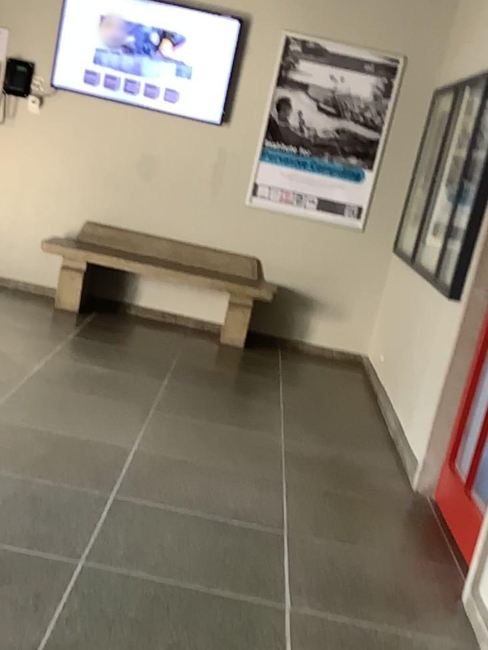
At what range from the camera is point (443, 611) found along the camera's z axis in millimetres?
3636

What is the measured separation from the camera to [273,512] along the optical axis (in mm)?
4300

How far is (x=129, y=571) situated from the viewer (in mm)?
3404

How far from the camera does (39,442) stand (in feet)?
14.8

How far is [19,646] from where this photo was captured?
2758mm
